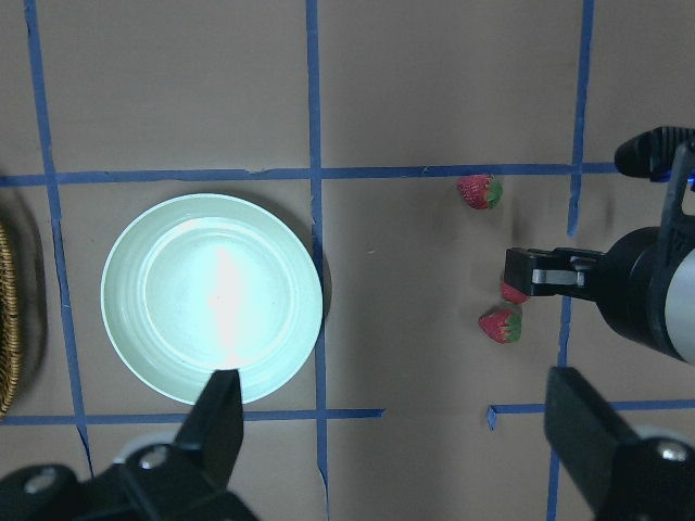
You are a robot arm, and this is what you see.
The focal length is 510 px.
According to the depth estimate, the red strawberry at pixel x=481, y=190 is 434 mm from the camera.
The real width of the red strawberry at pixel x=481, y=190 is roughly 35 mm.
